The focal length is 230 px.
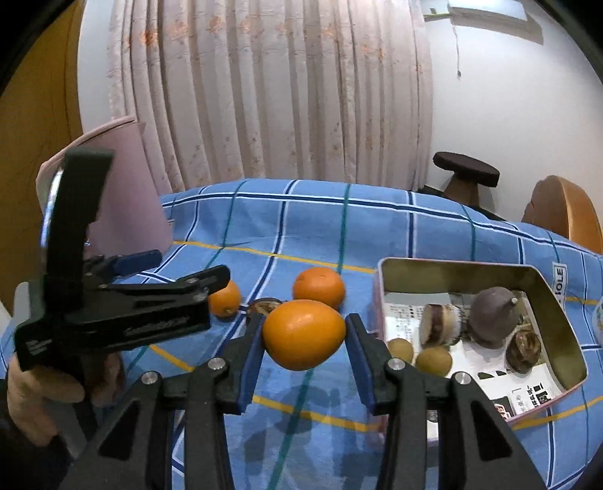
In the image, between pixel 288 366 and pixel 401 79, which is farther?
pixel 401 79

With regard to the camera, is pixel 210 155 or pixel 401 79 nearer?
pixel 210 155

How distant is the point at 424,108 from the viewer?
157.6cm

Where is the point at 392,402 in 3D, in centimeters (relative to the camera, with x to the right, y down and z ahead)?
(2.9, 4.6, 6.1)

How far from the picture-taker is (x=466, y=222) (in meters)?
0.215

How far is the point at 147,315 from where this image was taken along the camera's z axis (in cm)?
9.5

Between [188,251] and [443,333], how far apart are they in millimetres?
315

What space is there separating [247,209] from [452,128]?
236.5 cm

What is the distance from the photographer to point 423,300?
20.5 cm

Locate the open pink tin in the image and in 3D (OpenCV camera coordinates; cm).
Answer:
(380,297), at (5.5, 2.7, 15.8)

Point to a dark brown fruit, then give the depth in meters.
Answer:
[263,305], 0.190 meters

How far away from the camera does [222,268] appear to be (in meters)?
0.169

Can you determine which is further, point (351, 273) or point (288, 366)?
point (351, 273)

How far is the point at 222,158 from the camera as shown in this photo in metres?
0.876

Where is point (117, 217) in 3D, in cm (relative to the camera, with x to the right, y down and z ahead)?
(-24.6, -5.5, 22.7)

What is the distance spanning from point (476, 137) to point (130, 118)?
97.68 inches

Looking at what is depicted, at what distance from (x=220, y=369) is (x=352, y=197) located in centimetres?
24.2

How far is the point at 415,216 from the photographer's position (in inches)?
9.31

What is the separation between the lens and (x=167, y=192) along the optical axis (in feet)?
2.451
